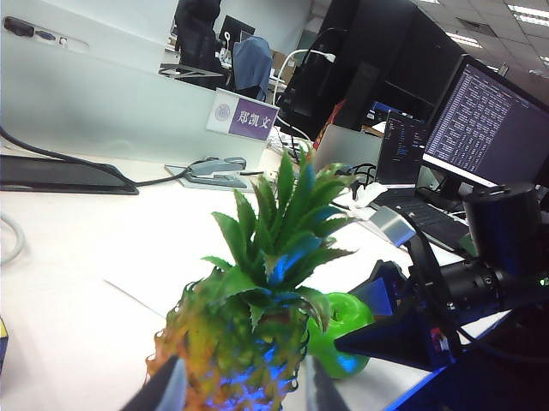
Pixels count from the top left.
Find the depth of the pineapple at (x=241, y=342).
1) 0.489 meters 2) 2.199 meters 3) 0.231 meters 4) 1.037 meters
3

Please estimate how far the surface at (x=329, y=104) lies from the pineapple at (x=241, y=342).
1) 0.549 meters 2) 0.279 meters 3) 1.081 meters
3

How far apart are the surface at (x=524, y=279) and the surface at (x=132, y=107) in real space, point to point?
1) 0.320 meters 2) 0.640 meters
2

Guess how far the surface at (x=484, y=104) is from the lens.
1) 0.949 meters 2) 1.348 meters
2

The surface at (x=352, y=258) and the surface at (x=196, y=22): distance?
1) 3.340 meters 2) 2.105 meters
2

The surface at (x=352, y=258) — depth?
1) 0.698 meters 2) 2.219 meters 3) 1.244 meters 4) 3.958 meters
1

Could you estimate how far the surface at (x=329, y=104) is from the camera?
1) 1.220 meters 2) 4.625 meters 3) 2.375 meters
1

Depth comparison between the surface at (x=227, y=386) and the surface at (x=132, y=107): which is farther?
1) the surface at (x=227, y=386) 2) the surface at (x=132, y=107)
2

